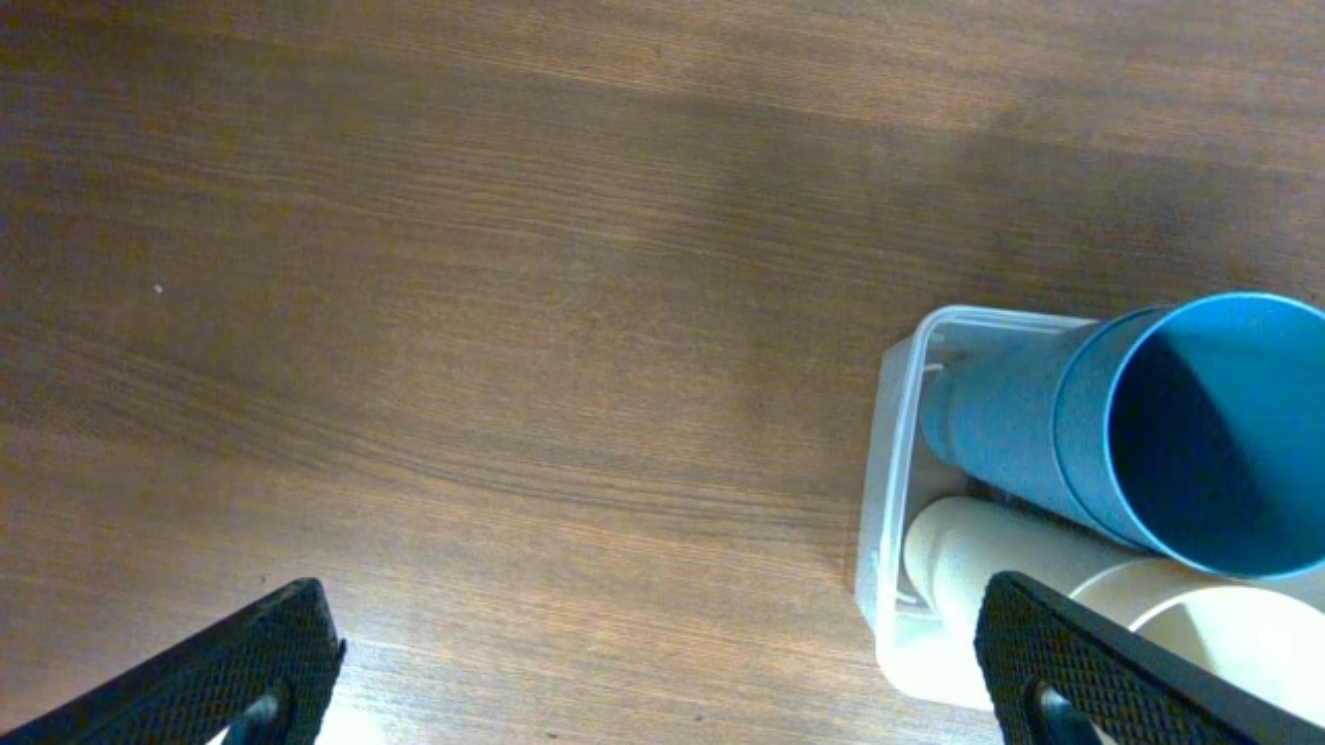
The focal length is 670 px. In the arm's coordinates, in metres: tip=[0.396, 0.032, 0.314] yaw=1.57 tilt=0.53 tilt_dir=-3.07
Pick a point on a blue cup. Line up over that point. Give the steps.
Blue cup: pixel (1143, 423)
Going straight down, the gripper lands at: (684, 468)
Offset right in the image ≈ 0.205 m
Offset up in the image ≈ 0.028 m
Image right, in the arm's axes = (cos(yaw), sin(yaw)) = (cos(1.57), sin(1.57)) = (0.001, 1.000)
Image up, in the arm's axes = (-sin(yaw), cos(yaw)) = (-1.000, 0.001)
Move = offset right × image right + offset up × image up = 0.205 × (0.001, 1.000) + 0.028 × (-1.000, 0.001) = (-0.028, 0.205) m
New position = tip + move = (0.396, 0.032) + (-0.028, 0.205) = (0.368, 0.237) m
Distance to move = √((-0.028)² + 0.205²) = 0.207 m
Already lined up (within 0.02 m)? 0.207 ≥ 0.02, so no
